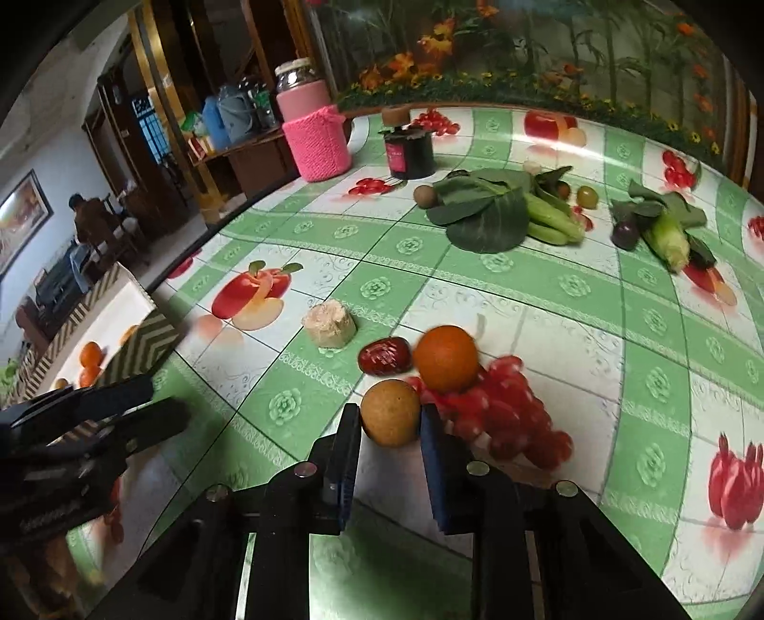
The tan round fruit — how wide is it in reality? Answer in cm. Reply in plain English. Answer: About 2.4 cm, judging by the image.
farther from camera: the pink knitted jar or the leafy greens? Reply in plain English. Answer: It would be the pink knitted jar.
